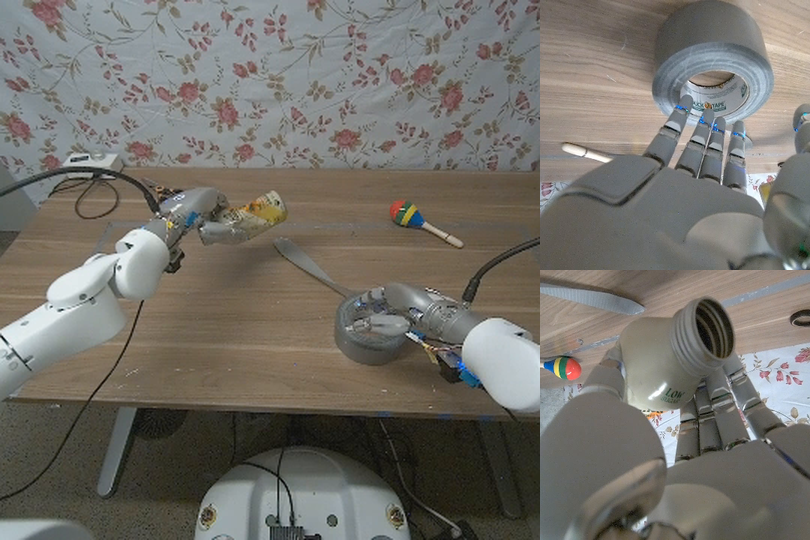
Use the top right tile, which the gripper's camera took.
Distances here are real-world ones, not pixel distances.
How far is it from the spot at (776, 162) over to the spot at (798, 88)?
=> 0.469m
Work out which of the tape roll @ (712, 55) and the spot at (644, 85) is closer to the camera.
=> the tape roll @ (712, 55)
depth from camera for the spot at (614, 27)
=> 0.183m
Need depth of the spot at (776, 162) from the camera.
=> 0.610m
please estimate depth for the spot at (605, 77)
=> 0.241m
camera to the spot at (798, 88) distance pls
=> 0.235m
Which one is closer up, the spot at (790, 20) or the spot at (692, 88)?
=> the spot at (790, 20)
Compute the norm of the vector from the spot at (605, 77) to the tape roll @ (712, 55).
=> 0.156m
